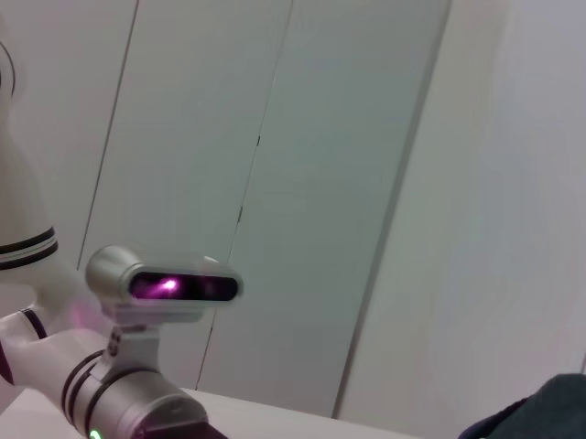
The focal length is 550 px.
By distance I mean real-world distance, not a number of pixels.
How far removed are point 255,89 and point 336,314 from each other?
1.916 ft

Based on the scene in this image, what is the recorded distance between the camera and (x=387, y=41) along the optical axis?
1.282 m

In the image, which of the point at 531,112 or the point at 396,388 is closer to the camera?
the point at 531,112

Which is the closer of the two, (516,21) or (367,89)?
(516,21)

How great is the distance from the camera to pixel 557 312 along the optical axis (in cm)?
66.7

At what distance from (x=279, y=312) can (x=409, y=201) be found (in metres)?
0.441

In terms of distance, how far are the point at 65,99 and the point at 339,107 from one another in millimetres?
663

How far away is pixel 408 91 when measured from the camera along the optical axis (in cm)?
129.3

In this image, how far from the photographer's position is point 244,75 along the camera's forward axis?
130.6 centimetres

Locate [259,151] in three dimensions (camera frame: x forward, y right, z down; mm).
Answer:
(1333, -95, -171)

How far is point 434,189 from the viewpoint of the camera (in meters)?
1.094

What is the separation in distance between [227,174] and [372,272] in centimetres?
42.7

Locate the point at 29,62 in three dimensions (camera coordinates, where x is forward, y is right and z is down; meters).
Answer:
(1.348, -0.649, -0.385)

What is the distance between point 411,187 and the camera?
1.221 m

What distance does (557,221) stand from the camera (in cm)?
70.3

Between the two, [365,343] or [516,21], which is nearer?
[516,21]

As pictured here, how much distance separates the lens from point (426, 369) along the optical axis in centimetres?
96.7
